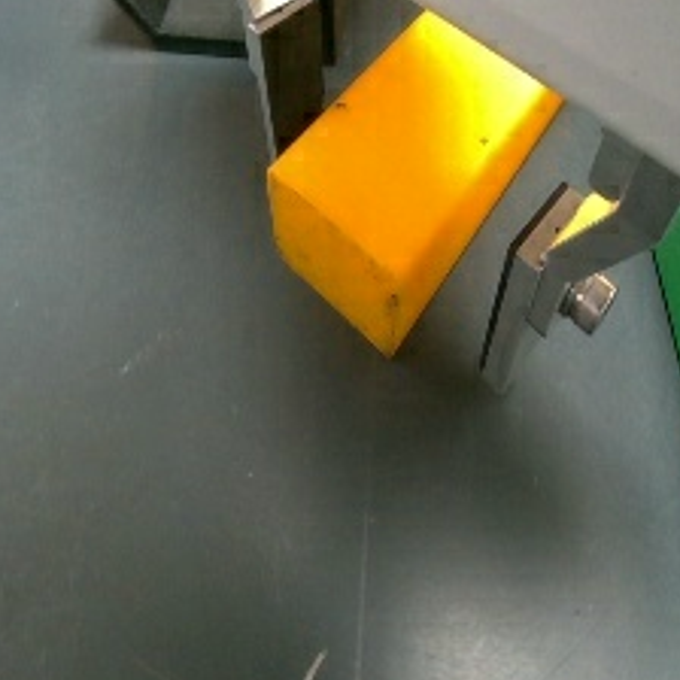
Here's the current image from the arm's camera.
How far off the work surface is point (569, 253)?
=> Roughly 4.8 cm
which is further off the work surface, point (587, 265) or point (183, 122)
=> Point (587, 265)
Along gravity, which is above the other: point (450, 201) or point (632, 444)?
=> Point (450, 201)
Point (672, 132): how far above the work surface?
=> Roughly 9.1 cm
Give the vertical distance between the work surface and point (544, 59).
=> Roughly 9.0 cm
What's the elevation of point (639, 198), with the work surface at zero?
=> Roughly 6.6 cm
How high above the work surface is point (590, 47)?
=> Roughly 9.3 cm
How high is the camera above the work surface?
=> Roughly 13.1 cm
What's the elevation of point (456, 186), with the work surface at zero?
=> Roughly 3.2 cm
